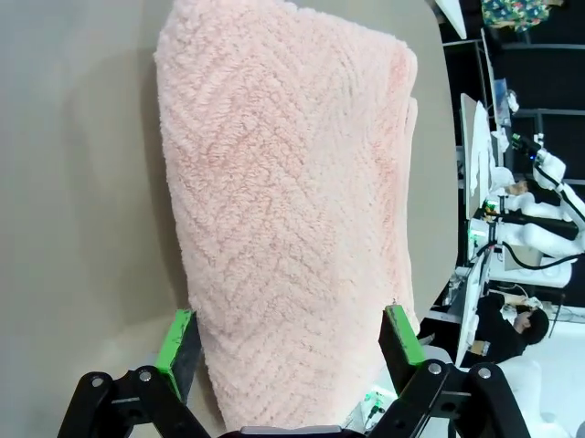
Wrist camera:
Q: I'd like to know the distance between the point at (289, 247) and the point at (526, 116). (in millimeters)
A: Just about 4385 millimeters.
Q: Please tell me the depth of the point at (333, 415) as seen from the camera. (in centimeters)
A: Close to 18.5 centimeters.
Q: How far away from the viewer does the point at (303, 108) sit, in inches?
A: Its depth is about 5.8 inches.
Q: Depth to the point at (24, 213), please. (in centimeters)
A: Somewhere near 10.6 centimeters.
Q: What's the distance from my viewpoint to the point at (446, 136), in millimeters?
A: Roughly 599 millimeters from the viewpoint.
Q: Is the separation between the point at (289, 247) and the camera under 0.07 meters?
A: No
